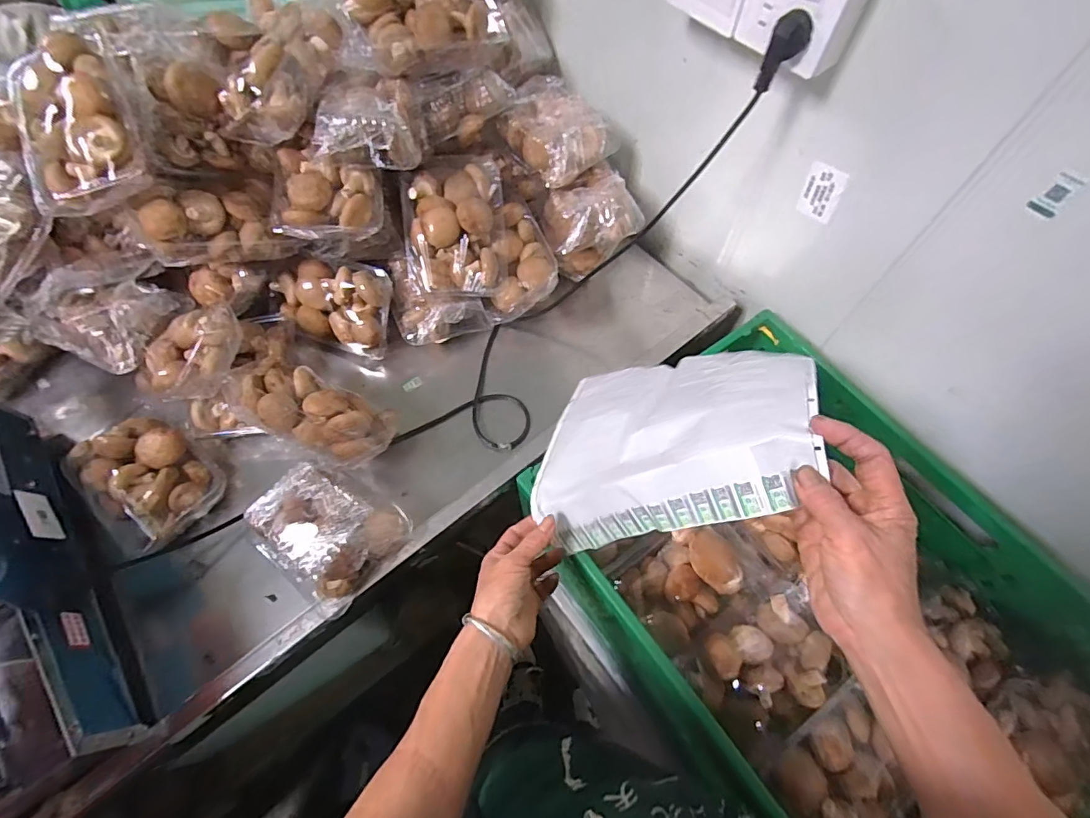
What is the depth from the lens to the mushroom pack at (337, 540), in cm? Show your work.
Opposite edges: (278, 480), (371, 574)
True size across the view ≈ 13.5 cm
Size in the image = √((371 − 278)² + (574 − 480)²) = 132 px
Focal length ≈ 490 px
Distance from the camera = focal length × true size / size in the image = 490 × 13.5 / 132 = 50.1 cm
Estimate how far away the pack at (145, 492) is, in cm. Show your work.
Opposite edges: (104, 429), (182, 534)
True size across the view ≈ 14.7 cm
Size in the image = √((182 − 104)² + (534 − 429)²) = 131 px
Distance from the camera = focal length × true size / size in the image = 490 × 14.7 / 131 = 55.0 cm
